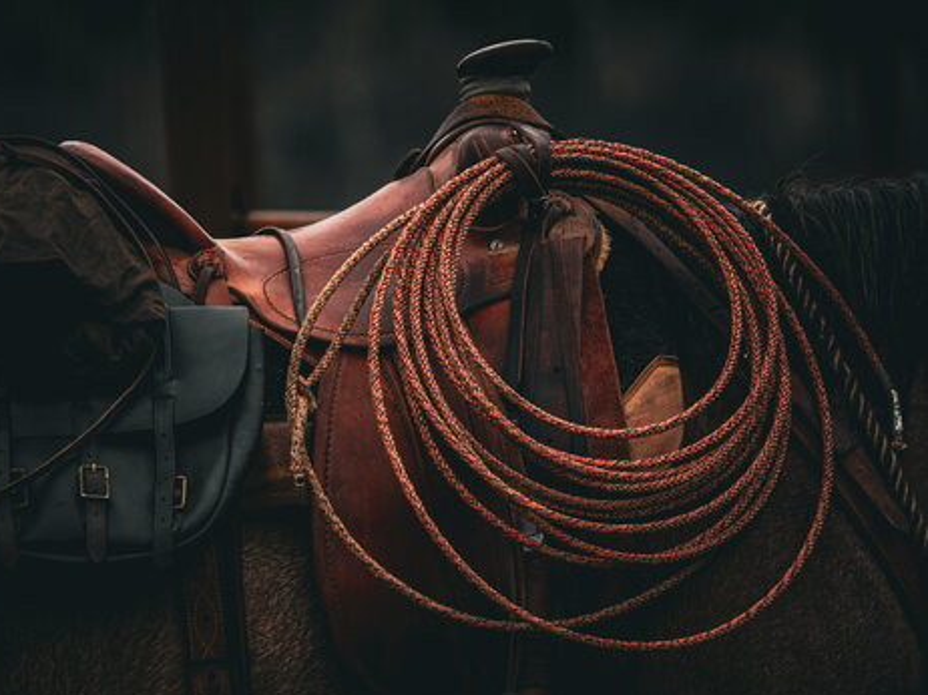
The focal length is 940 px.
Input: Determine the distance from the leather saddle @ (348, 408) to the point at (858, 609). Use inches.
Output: That's roughly 20.9 in.
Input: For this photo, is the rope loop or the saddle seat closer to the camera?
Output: Going with the rope loop.
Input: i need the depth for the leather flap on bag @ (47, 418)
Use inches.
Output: Its depth is about 30.2 in.
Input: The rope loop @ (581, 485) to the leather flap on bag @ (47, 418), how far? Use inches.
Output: That's roughly 17.4 in.
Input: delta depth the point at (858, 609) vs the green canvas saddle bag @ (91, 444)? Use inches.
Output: About 5.1 in.
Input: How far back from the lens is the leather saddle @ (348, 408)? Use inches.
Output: The depth is 32.2 in.
